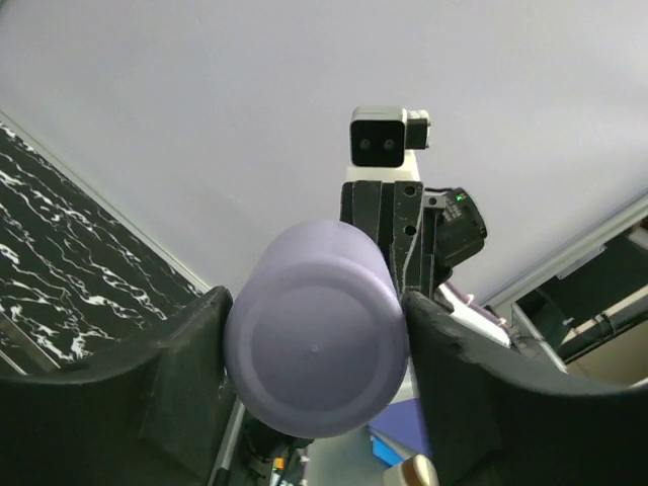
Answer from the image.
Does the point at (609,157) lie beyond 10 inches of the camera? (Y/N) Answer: Y
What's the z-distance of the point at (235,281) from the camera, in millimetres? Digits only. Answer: 849
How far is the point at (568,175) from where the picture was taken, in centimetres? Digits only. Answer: 73.7
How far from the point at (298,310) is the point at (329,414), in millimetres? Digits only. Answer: 37
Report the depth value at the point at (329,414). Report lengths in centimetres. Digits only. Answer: 12.9
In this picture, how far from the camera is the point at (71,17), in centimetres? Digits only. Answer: 65.1
